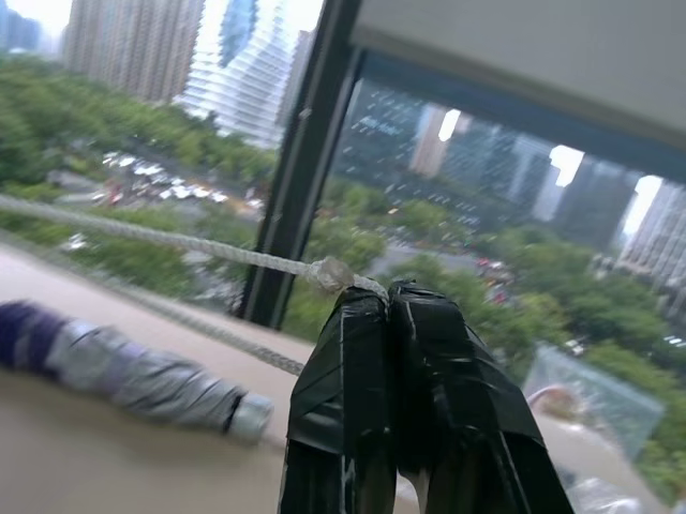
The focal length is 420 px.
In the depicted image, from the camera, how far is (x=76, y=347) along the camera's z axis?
1.084 ft

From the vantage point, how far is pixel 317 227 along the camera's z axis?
0.876 m

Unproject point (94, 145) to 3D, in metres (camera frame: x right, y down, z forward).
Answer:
(-0.601, -0.280, 1.032)

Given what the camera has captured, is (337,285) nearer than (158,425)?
Yes

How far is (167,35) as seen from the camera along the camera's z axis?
95.3 centimetres

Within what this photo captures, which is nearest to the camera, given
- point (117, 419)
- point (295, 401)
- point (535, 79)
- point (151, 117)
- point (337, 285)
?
point (295, 401)

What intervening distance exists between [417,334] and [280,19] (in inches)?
36.34

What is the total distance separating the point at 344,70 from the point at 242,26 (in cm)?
27.3

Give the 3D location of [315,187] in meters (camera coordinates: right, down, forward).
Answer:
(-0.045, -0.140, 0.845)

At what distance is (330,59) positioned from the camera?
2.496 feet

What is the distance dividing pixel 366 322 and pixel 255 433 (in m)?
0.306

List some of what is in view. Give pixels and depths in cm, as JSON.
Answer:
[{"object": "folded umbrella", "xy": [129, 369], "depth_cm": 33.0}]

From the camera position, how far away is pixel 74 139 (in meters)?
1.041

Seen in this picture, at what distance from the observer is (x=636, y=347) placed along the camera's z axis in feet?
3.083

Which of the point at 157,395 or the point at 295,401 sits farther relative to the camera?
the point at 157,395

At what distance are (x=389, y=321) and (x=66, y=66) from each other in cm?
123.6

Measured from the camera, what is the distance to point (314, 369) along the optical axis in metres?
0.068

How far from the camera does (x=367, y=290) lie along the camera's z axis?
9.3 cm
